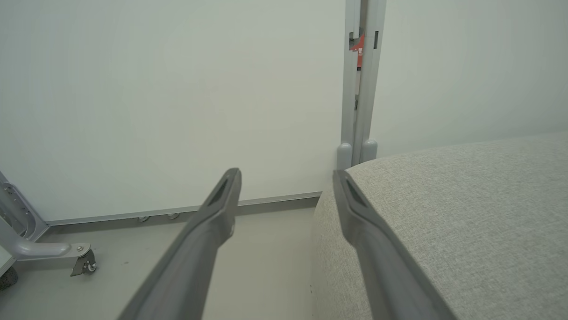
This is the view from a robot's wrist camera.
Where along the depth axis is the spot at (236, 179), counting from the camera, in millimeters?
101 millimeters
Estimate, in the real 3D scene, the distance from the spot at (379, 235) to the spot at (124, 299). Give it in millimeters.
744 millimeters
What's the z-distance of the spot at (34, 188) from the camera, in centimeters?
65.9 centimeters
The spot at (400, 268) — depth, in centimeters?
5.9 centimeters
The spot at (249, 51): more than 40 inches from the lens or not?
no
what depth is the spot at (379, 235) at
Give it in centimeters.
7.0 centimeters
